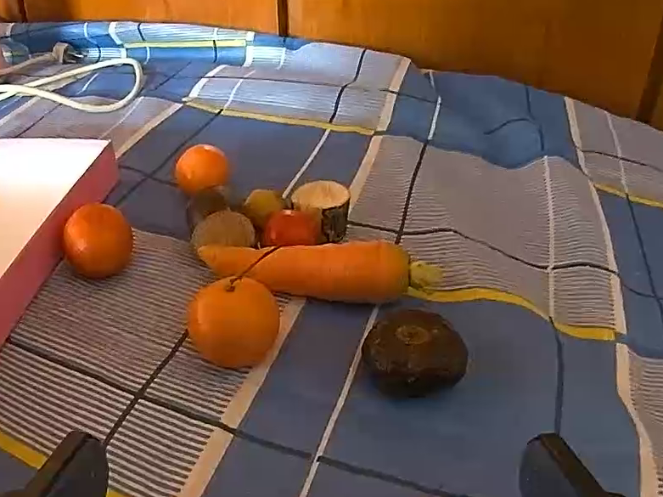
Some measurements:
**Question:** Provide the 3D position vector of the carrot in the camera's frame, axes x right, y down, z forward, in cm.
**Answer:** (2.8, -0.6, 24.5)

